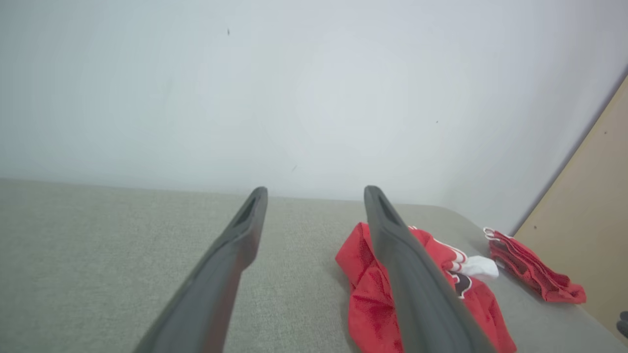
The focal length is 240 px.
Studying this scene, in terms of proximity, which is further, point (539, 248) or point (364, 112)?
point (539, 248)

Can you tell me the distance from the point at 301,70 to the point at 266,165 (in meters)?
0.219

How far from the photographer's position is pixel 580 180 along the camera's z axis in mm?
887

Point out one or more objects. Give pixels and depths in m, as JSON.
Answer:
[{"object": "garment", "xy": [365, 289], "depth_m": 0.229}]

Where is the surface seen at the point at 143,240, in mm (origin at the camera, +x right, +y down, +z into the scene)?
(-186, 58, 251)

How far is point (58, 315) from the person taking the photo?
0.541ft

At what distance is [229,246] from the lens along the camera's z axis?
77 mm

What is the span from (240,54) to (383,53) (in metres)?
0.314

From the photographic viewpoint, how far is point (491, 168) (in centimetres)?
86.5

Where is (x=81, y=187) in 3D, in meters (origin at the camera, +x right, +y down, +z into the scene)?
(-0.320, 0.000, 0.311)

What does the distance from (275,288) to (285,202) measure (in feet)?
0.635

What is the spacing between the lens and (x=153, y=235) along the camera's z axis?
26.3 cm

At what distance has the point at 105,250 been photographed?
227mm

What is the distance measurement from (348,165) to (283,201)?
270 mm

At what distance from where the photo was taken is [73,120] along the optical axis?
1.275ft

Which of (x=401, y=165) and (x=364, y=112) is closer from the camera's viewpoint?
(x=364, y=112)

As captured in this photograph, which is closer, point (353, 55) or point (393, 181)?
point (353, 55)

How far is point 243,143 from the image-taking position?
51.4cm
